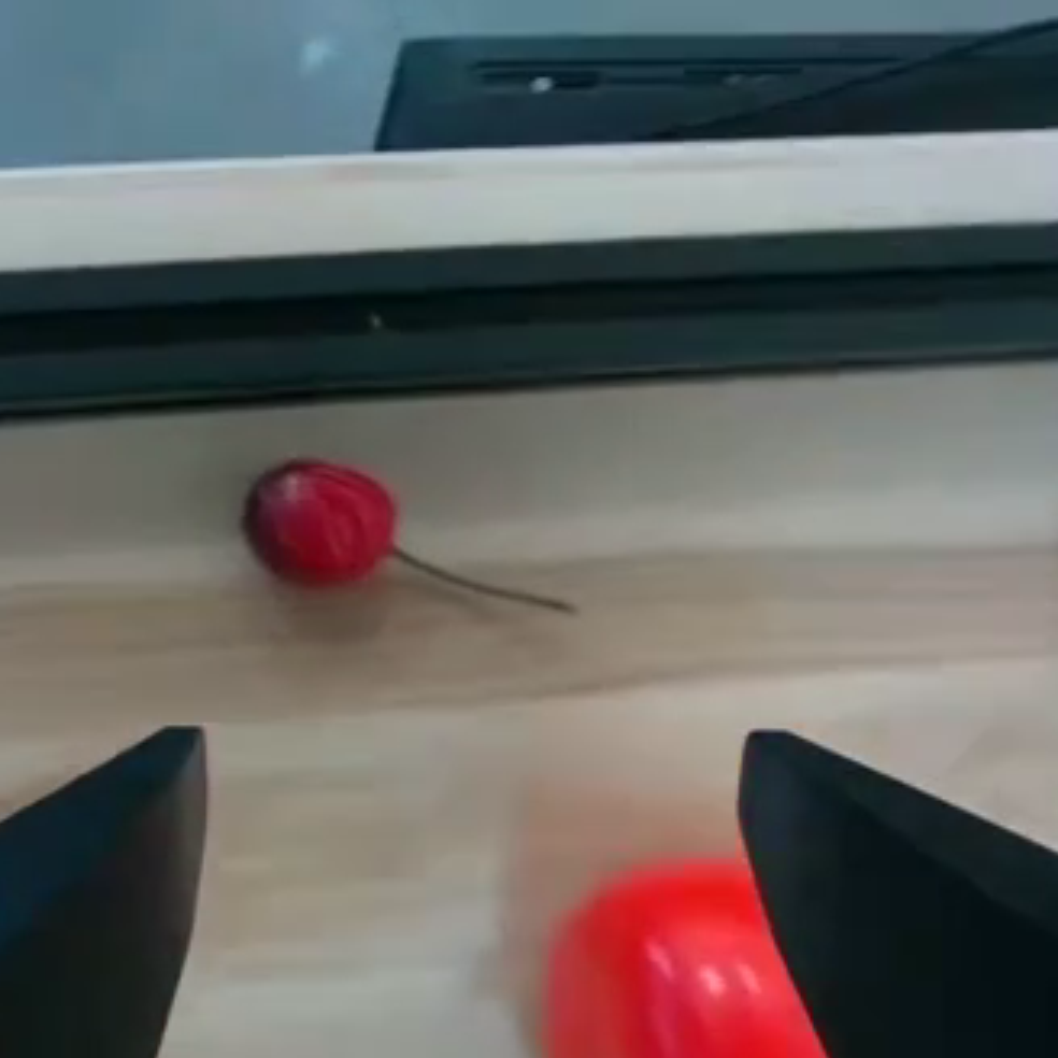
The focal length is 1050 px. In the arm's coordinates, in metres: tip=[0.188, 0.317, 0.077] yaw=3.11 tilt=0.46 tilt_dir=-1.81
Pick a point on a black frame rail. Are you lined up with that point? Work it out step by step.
Black frame rail: at (408, 308)
Where the gripper would land: (405, 745)
Gap right in the image ~ -0.001 m
Gap up in the image ~ 0.067 m
Image right, in the arm's axes = (cos(yaw), sin(yaw)) = (cos(3.11), sin(3.11)) = (-1.000, 0.032)
Image up, in the arm's axes = (-sin(yaw), cos(yaw)) = (-0.032, -1.000)
Move = gap right * image right + gap up * image up = -0.001 * (-1.000, 0.032) + 0.067 * (-0.032, -1.000) = (-0.001, -0.067) m
Target = tip + move = (0.188, 0.317) + (-0.001, -0.067) = (0.187, 0.250) m
Distance to move = sqrt((-0.001)**2 + (-0.067)**2) = 0.067 m
Lined up (within 0.02 m)? 0.067 >= 0.02, so no
